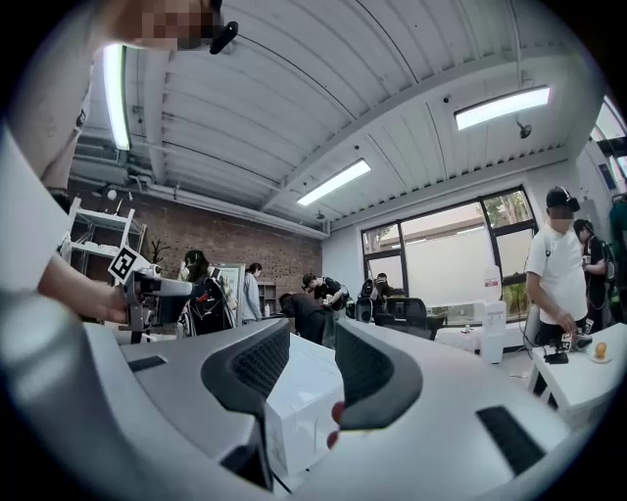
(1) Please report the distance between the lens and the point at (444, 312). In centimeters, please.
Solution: It's about 210.3 centimeters away.
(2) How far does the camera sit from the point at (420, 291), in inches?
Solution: About 98.0 inches.
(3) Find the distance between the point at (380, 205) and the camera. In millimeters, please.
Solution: Looks like 3000 millimeters.
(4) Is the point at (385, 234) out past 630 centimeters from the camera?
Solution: no
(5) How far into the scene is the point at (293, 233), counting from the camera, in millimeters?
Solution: The point at (293, 233) sits about 3702 millimeters away.
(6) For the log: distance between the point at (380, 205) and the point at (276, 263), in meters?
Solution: About 2.627 meters apart.
